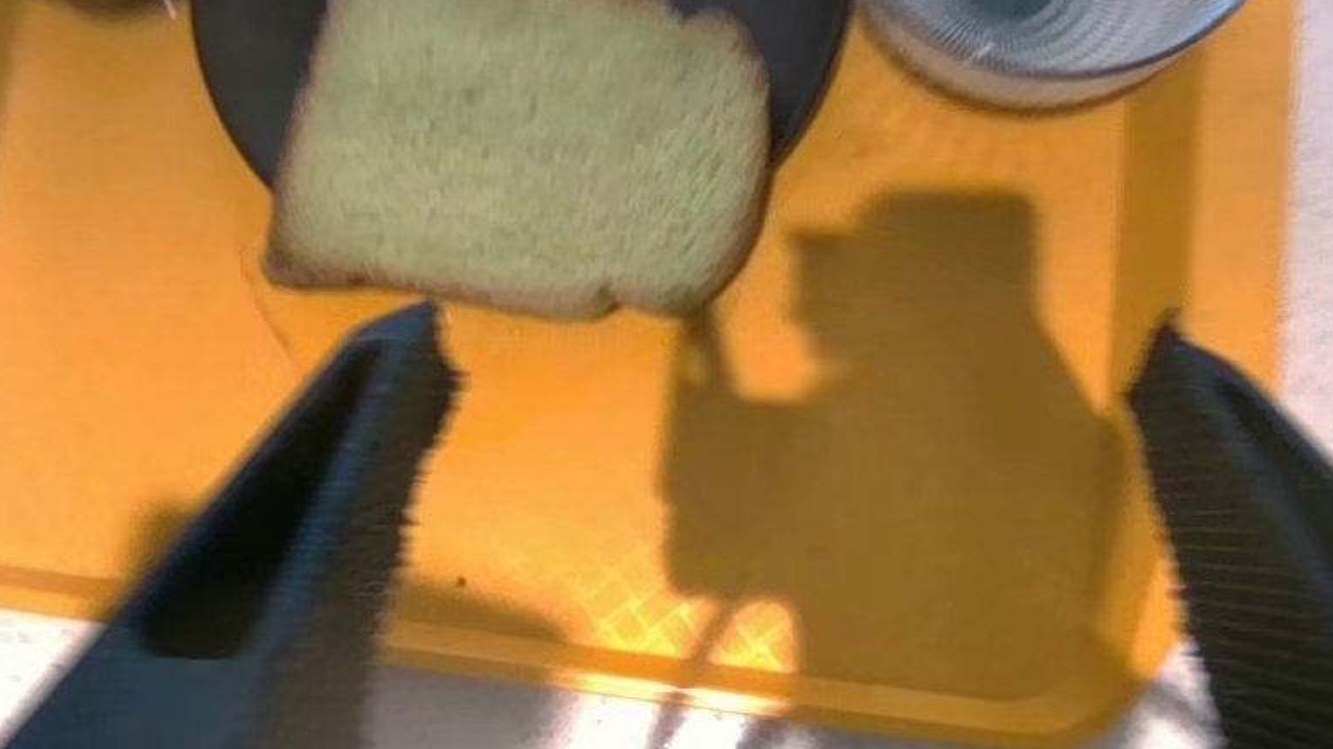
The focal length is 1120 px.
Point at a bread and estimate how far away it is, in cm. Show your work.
Location: (530, 130)
Endpoints: (296, 109), (765, 167)
Size in pixels = √((765 - 296)² + (167 - 109)²) = 473 px
Real size ≈ 13.2 cm
Distance from the camera = focal length · real size / size in pixels = 1120 · 13.2 / 473 = 31.3 cm
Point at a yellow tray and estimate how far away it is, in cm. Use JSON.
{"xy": [784, 509], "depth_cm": 31.8}
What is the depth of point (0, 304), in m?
0.346
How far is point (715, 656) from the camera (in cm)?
31.4
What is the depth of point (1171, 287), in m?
0.300
